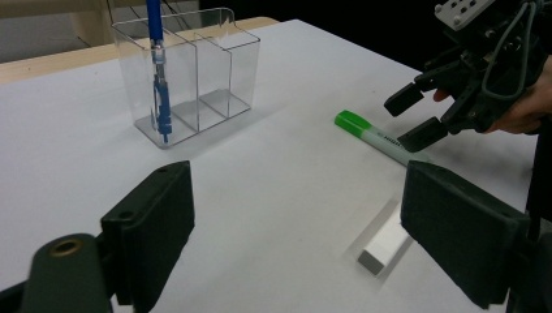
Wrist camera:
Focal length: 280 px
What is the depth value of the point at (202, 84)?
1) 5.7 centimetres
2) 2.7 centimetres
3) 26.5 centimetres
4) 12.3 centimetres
3) 26.5 centimetres
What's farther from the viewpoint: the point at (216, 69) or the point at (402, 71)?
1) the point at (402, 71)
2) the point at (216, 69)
1) the point at (402, 71)
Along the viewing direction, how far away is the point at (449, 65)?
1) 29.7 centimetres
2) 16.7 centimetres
1) 29.7 centimetres
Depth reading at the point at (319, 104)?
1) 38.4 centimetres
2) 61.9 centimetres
1) 38.4 centimetres
